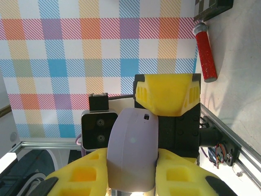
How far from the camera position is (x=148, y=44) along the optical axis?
2.397ft

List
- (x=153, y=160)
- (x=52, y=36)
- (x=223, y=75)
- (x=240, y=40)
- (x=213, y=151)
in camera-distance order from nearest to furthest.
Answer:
(x=153, y=160) → (x=240, y=40) → (x=223, y=75) → (x=213, y=151) → (x=52, y=36)

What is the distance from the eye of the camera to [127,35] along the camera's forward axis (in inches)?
28.35

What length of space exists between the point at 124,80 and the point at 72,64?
0.262 meters

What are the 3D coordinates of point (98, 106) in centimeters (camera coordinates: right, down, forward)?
(-3.4, 0.9, 18.4)

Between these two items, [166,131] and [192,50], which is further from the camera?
[192,50]

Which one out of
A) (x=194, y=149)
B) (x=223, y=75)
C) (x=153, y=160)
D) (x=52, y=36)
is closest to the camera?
(x=153, y=160)

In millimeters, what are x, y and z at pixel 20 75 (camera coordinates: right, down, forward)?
(-540, -115, 798)

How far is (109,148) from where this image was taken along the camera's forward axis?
8.3 cm

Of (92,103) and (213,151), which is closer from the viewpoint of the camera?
(92,103)

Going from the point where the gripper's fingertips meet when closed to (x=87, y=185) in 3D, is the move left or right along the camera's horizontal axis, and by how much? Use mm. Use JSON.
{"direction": "left", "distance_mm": 16}

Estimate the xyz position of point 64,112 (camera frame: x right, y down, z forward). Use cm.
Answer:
(-34.2, 7.4, 85.5)

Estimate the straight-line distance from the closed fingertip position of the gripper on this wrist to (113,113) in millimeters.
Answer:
88

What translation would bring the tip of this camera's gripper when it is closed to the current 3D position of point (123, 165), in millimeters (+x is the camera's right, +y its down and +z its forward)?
(-4, -1, -13)

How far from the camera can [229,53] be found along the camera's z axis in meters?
0.462

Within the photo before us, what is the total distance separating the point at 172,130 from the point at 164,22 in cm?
65.3

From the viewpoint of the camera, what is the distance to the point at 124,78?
30.89 inches

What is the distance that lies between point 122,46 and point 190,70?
1.121ft

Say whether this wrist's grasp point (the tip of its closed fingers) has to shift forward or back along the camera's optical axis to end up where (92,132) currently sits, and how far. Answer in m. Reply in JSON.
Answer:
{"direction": "forward", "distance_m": 0.081}

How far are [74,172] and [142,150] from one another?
0.109ft

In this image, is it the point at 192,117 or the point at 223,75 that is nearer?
the point at 192,117

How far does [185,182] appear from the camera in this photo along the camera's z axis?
0.062 metres

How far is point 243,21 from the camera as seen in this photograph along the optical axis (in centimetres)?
40.0

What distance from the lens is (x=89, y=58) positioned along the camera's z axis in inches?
29.80

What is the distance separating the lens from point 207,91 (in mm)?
594

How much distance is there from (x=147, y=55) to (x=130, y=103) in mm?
593

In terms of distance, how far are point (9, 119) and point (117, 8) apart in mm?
2260
